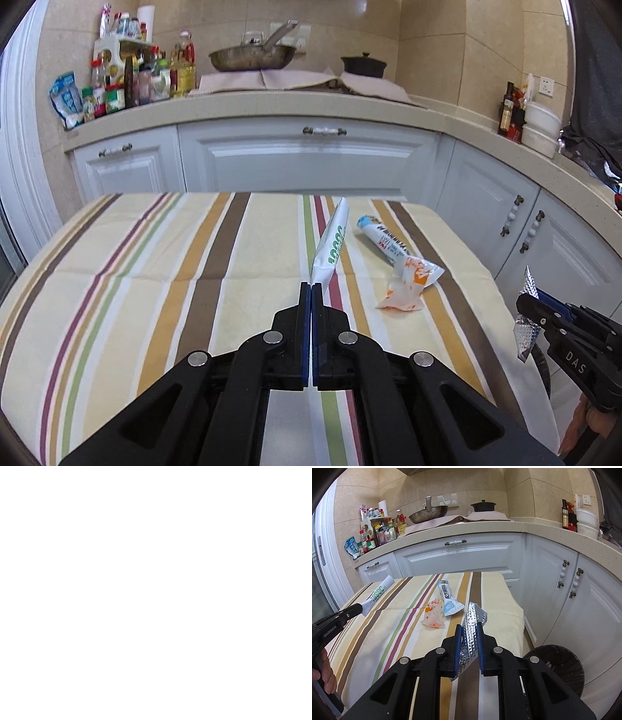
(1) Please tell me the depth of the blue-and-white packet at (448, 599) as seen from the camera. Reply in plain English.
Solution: It's 25.0 cm away.
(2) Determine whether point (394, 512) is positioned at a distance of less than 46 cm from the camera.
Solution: No
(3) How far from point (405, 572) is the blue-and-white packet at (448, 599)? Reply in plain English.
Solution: approx 57.7 cm
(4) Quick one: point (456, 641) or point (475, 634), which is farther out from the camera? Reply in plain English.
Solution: Point (475, 634) lies farther out.
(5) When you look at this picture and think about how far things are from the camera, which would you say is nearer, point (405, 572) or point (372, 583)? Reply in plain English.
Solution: The closer one is point (372, 583).
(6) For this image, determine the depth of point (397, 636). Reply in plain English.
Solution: Somewhere near 21.0 cm.
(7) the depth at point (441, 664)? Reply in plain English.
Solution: That's 6.8 cm.
